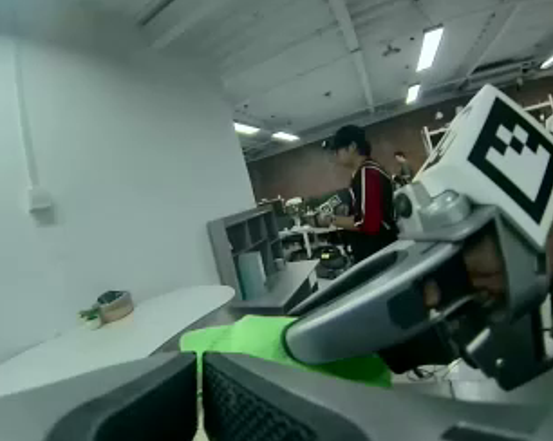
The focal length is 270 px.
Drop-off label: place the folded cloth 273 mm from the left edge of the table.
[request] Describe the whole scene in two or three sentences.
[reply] A tilted view shows an indoor workspace with a white wall on the left and a ceiling with bright lights. A grey gripper device with a black-and-white marker cube is on the right, above a bright green cloth, and a white table with a small basket stands on the left. People and cluttered work tables can be seen in the background.
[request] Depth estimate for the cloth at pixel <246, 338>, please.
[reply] 0.16 m
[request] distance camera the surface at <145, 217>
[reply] 1.42 m
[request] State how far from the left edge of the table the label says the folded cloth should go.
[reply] The label says the folded cloth should go 273 mm from the left edge of the table.
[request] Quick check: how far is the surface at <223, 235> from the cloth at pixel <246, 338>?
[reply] 1.78 m
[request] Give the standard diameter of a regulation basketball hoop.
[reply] 18 inches (about 46 cm)
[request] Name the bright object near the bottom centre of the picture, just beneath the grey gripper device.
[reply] A green cloth
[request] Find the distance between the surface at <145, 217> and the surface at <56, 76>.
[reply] 0.93 m
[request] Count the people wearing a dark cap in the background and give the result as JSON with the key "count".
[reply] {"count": 1}
